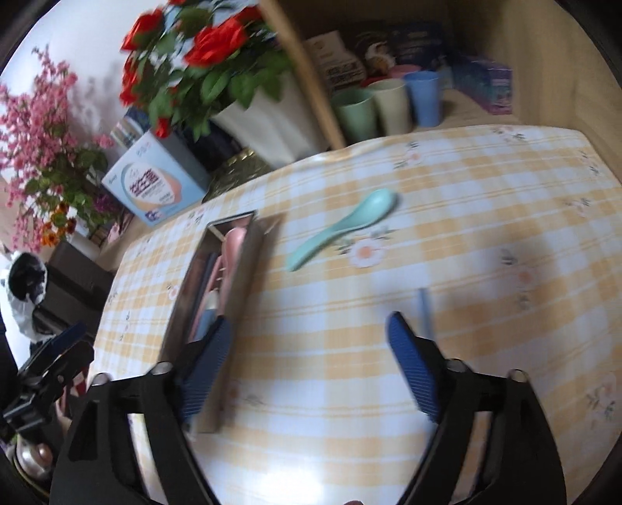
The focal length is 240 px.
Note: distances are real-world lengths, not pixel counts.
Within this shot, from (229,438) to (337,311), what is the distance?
0.591 feet

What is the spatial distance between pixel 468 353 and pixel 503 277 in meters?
0.08

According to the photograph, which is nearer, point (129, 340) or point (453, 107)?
point (129, 340)

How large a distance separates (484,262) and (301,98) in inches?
13.37

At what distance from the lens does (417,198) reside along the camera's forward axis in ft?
0.87

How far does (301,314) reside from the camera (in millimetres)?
243

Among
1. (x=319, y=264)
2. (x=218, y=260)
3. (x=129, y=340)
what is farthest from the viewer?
(x=129, y=340)

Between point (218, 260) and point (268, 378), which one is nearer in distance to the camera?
point (268, 378)

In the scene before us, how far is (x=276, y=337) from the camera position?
0.24 m

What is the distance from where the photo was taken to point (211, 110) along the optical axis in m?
0.28

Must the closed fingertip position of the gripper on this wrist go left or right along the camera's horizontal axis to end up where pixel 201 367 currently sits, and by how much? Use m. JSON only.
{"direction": "left", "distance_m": 0.042}

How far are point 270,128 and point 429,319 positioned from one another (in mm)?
338

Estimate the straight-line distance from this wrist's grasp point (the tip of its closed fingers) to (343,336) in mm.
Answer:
96

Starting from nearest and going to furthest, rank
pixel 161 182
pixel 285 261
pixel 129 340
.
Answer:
pixel 285 261
pixel 129 340
pixel 161 182

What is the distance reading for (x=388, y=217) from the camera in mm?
266

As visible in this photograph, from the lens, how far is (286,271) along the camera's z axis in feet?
0.93

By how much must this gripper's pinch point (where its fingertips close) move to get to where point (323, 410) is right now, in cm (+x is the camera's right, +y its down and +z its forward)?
(1.3, 9.6, 5.0)

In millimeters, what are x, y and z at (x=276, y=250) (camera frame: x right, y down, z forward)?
(-40, -9, 309)

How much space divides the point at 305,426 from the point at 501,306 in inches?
8.11

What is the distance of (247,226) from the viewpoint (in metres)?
0.29

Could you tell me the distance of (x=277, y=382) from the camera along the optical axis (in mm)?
211

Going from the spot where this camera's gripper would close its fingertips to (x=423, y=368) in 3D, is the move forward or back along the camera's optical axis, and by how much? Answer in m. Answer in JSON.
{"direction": "back", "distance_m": 0.056}

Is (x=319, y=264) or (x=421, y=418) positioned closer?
(x=421, y=418)

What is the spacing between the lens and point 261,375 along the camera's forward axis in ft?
0.72

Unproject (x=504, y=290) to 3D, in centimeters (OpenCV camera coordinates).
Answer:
(18.3, 3.0, 16.6)

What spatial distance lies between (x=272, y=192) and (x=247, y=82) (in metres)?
0.19

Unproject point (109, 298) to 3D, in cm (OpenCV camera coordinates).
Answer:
(-54.2, 11.2, 48.6)
